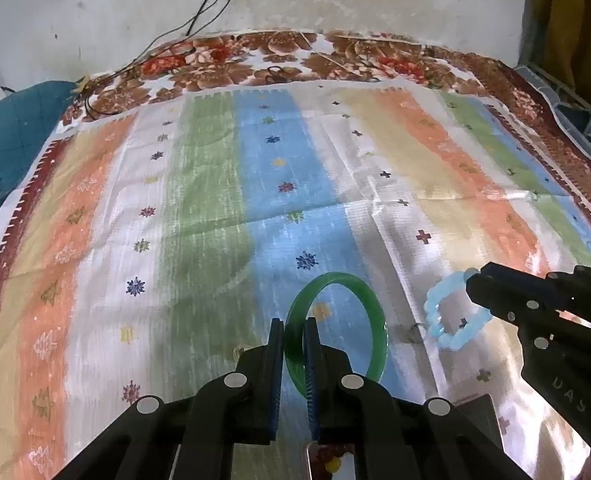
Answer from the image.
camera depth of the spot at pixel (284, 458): 172mm
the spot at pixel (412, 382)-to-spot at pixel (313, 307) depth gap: 49mm
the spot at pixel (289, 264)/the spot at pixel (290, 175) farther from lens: the spot at pixel (290, 175)
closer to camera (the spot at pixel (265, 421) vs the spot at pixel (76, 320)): the spot at pixel (265, 421)
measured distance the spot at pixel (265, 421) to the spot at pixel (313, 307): 202mm
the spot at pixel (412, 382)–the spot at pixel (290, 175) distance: 293mm
